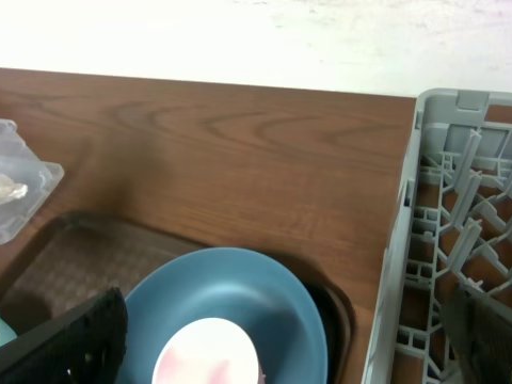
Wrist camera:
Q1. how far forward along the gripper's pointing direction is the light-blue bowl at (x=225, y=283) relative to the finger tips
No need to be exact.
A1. approximately 21cm

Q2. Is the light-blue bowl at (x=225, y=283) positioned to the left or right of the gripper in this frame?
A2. left

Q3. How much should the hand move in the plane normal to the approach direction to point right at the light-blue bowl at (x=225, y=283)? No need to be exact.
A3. 6cm left, 16cm down

